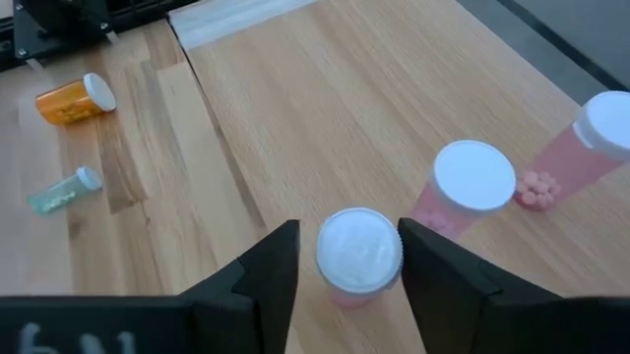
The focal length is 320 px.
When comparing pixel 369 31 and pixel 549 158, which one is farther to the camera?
pixel 369 31

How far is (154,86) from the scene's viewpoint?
16.20 inches

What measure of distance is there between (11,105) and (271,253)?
518mm

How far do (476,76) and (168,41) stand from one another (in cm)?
42.0

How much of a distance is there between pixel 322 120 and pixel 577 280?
0.490ft

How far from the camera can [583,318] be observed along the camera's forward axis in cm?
3.8

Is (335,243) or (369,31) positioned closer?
(335,243)

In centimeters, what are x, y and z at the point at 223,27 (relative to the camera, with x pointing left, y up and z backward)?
(7.0, 11.2, -23.4)

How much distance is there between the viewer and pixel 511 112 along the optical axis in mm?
188

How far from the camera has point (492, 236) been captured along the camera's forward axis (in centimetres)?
15.5

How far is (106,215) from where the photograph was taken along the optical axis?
331 millimetres

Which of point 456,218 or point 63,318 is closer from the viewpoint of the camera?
point 63,318

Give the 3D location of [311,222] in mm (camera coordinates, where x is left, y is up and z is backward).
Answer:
(4, -22, -163)

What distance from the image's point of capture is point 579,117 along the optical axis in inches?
4.62

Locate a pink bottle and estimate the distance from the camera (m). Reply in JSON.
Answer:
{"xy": [358, 258], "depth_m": 0.092}

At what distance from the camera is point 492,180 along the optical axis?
10.2 centimetres

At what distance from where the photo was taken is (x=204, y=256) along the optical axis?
0.307m

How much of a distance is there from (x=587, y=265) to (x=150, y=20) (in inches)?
22.26
